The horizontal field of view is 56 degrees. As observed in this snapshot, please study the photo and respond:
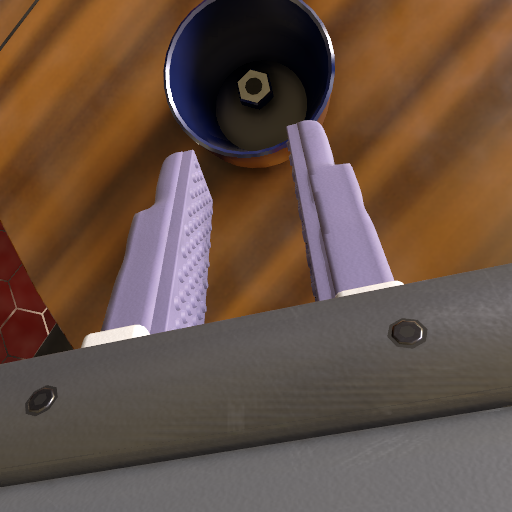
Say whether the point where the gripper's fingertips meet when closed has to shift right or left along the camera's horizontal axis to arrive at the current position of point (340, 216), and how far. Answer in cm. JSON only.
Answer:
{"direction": "right", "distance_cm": 2.1}

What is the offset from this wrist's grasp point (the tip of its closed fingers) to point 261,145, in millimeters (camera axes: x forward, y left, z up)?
(131, -6, 37)

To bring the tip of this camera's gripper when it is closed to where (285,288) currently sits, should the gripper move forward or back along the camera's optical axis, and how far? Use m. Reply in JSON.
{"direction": "forward", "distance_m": 0.131}

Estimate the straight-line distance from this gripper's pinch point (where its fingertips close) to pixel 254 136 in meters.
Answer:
0.138

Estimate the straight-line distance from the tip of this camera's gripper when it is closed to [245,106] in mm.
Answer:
146

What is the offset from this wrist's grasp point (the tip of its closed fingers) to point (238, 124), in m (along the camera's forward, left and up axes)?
(0.133, 0.008, 0.050)

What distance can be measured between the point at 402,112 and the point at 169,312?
226 millimetres

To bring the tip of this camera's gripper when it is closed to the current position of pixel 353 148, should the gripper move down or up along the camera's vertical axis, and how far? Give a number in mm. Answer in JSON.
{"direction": "up", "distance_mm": 34}

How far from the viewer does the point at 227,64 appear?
10.98 inches

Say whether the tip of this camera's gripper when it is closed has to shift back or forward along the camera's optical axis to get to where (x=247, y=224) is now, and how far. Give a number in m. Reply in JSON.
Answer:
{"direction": "forward", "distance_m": 0.135}

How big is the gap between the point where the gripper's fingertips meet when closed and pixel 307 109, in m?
0.142

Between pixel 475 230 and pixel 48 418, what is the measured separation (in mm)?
255

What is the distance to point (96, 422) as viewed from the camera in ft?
0.201

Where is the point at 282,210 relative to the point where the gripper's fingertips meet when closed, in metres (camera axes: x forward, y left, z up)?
(0.132, -0.018, -0.002)

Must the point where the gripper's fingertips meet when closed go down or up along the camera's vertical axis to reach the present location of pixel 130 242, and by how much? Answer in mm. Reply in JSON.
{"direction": "down", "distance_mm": 25}

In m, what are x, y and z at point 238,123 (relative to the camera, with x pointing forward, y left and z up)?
(0.283, 0.010, 0.079)

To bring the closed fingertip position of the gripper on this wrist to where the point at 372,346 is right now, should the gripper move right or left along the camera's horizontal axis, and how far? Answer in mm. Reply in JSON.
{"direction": "right", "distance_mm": 17}

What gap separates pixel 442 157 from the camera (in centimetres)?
27.0

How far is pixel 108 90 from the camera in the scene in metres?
0.298
